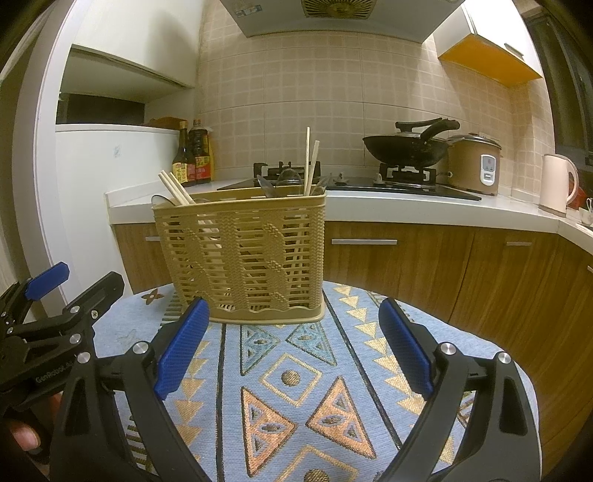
Query: In this picture, how far from the camera is the black wok seen at 406,148, in cm? No need to be exact. Spell it out.
Result: fifty-nine centimetres
Query: If I'm looking through this camera, how far away is the rice cooker seen at 474,164, in cm? No need to be exact. Spell it out.
Result: sixty-six centimetres
Query: In this image, which is closer: the point at 343,367 or the point at 398,262?
Result: the point at 343,367
Query: Can you tell how much farther the camera is from the point at 375,126 than from the point at 360,197, in cm? No need to be exact. Spell it out.
Result: forty-six centimetres
Query: Give me the range from the camera to the point at 410,91. Answer in cm. No need to be exact. Spell it out.
Result: eighty centimetres
Query: Can you tell if the point at 161,177 is more than 8.6 centimetres away from the camera?
Result: yes
Query: Let me know the depth of the point at 128,337. Answer in cm. No need to be exact. Spell it out.
Result: twenty-one centimetres
